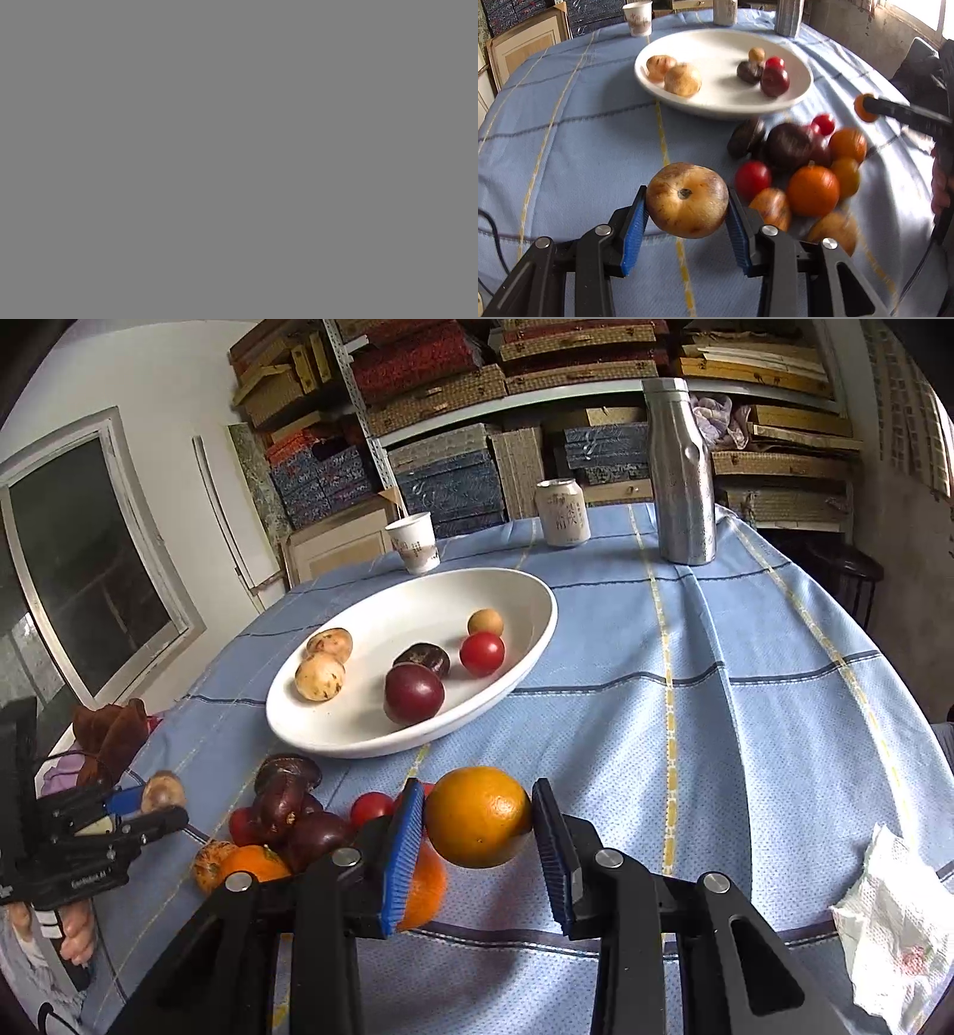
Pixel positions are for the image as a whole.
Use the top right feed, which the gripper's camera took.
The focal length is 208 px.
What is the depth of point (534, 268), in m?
0.048
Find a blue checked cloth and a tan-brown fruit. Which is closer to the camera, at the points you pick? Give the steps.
Blue checked cloth: at (571, 138), depth ≈ 23.0 cm
Tan-brown fruit: at (687, 199), depth ≈ 9.9 cm
Comparison: 9.9 < 23.0
Closer to the camera: tan-brown fruit
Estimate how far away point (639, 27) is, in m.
0.443
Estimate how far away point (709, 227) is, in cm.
9.7
